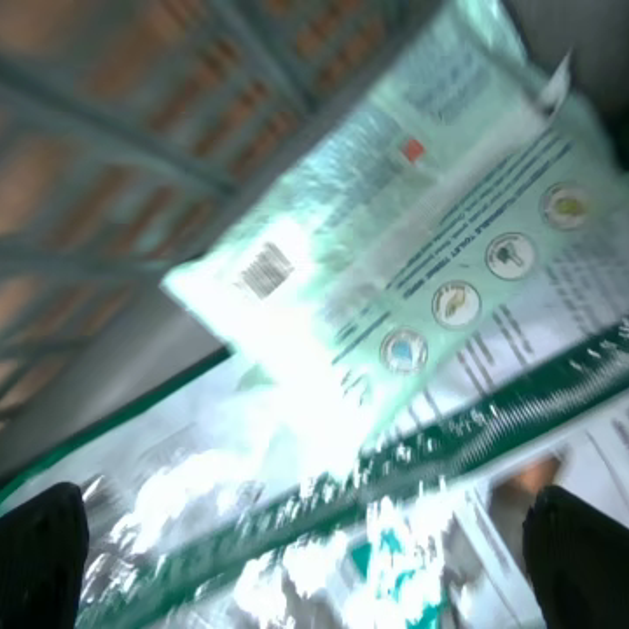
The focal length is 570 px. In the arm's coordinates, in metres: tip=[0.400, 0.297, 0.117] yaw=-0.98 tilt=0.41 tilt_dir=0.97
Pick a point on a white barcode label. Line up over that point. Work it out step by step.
White barcode label: pixel (264, 276)
Where the gripper would land: (341, 400)
Error right in the picture ≈ -0.024 m
Error up in the picture ≈ 0.039 m
Picture right, in the arm's axes = (cos(yaw), sin(yaw)) = (cos(-0.98), sin(-0.98)) = (0.557, -0.830)
Picture up, in the arm's axes = (-sin(yaw), cos(yaw)) = (0.830, 0.557)
Move = error right × picture right + error up × picture up = -0.024 × (0.557, -0.830) + 0.039 × (0.830, 0.557) = (0.019, 0.042) m
New position = tip + move = (0.400, 0.297) + (0.019, 0.042) = (0.419, 0.339) m
Distance to move = √(0.019² + 0.042²) = 0.046 m
Lined up already (within 0.02 m)? 0.046 ≥ 0.02, so no
